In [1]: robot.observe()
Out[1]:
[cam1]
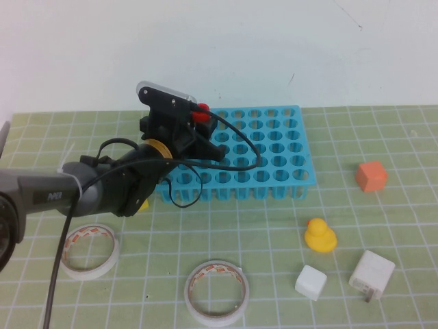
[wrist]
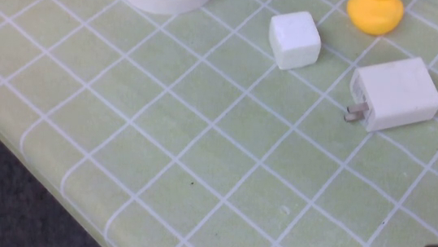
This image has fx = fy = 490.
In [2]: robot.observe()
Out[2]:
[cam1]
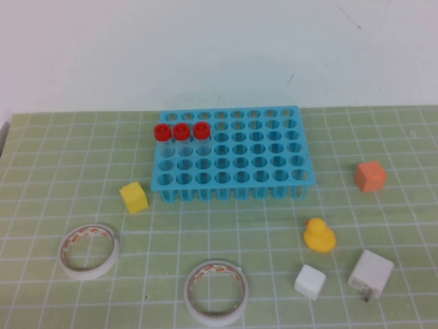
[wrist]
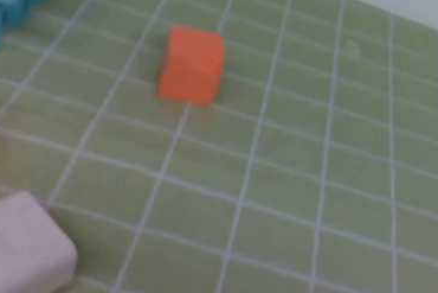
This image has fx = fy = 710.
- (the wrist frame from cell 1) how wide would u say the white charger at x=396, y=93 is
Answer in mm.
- 60 millimeters, roughly.
